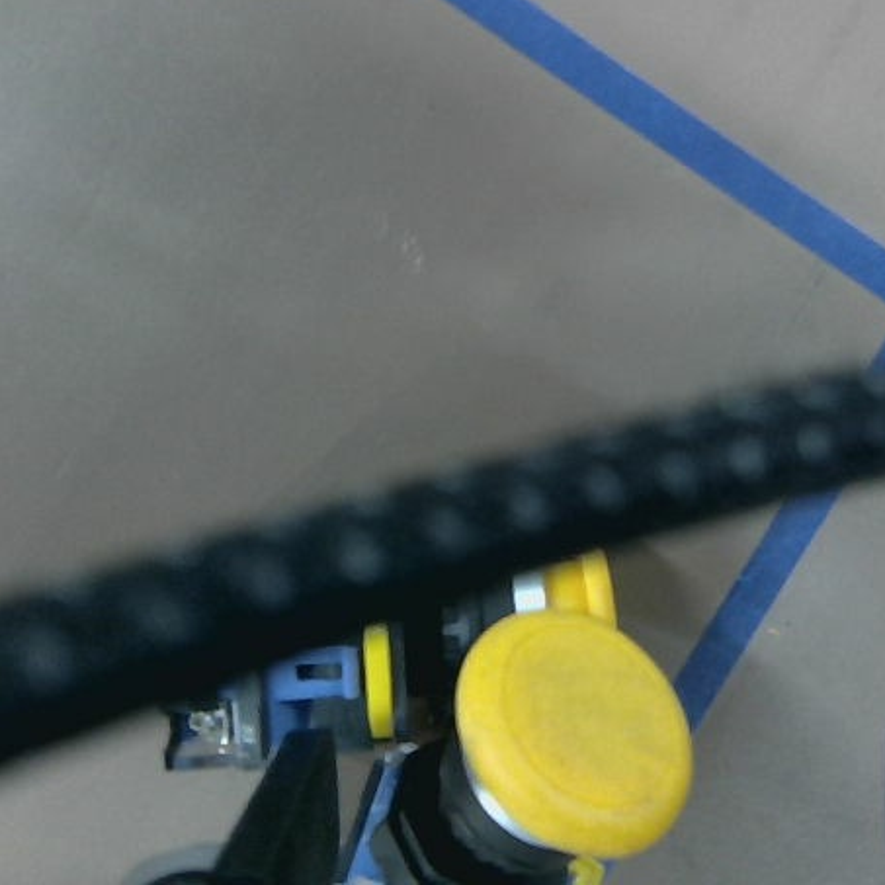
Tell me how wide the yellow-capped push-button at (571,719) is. About 0.038 m
